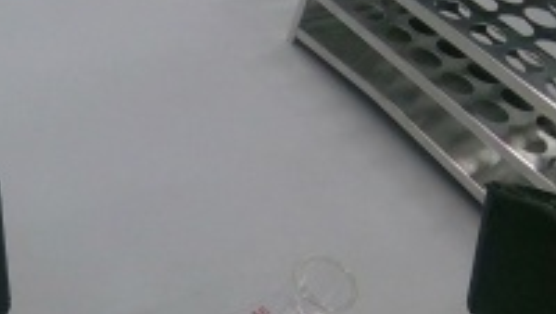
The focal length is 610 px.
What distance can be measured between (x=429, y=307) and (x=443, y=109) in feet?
0.381

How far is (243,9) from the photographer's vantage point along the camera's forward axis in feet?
1.391

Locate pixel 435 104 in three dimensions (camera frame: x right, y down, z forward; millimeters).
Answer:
(84, -28, 352)

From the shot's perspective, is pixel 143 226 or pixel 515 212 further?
pixel 143 226

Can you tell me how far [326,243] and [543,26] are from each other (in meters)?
0.163

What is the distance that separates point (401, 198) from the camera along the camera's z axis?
329mm

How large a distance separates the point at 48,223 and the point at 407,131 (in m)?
0.215

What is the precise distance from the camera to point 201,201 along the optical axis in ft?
0.946

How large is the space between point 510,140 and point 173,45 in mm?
194

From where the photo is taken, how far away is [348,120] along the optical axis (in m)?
0.365

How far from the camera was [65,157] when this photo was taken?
28.4 cm

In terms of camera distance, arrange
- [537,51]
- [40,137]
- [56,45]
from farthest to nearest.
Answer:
1. [56,45]
2. [537,51]
3. [40,137]

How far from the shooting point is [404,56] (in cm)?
34.6

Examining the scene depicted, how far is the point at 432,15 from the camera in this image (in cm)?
32.6

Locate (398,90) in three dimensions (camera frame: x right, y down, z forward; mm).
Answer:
(66, -37, 361)

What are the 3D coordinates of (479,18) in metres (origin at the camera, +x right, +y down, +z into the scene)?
(0.099, -0.069, 0.332)

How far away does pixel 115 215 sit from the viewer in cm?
26.7

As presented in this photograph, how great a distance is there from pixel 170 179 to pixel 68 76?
9.2 centimetres

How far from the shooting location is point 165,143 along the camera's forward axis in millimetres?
310

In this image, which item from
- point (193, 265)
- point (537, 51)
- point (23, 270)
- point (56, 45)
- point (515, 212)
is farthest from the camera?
point (56, 45)

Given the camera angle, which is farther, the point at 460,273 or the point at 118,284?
the point at 460,273

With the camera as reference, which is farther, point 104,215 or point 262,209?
point 262,209
